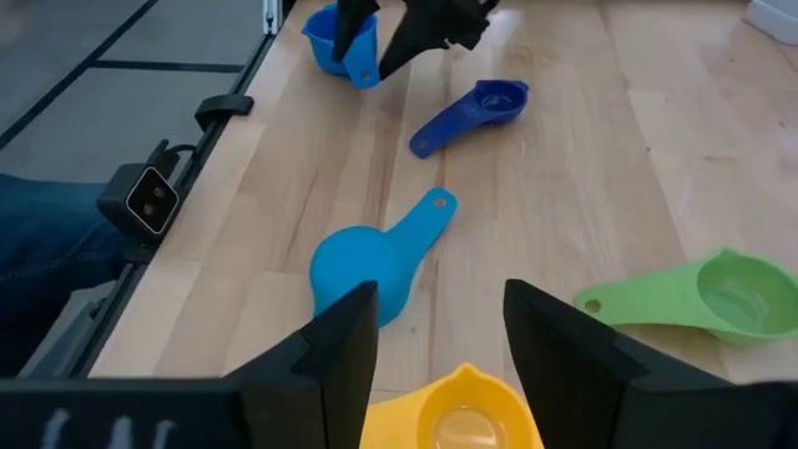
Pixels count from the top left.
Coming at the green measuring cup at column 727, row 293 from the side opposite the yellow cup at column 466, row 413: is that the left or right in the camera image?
Right.
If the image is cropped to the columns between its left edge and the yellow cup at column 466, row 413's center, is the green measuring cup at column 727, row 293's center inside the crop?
No.
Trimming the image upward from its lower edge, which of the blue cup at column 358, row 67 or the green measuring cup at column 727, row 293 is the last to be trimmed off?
The blue cup.
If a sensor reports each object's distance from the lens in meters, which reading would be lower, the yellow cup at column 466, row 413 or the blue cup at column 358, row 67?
The yellow cup.
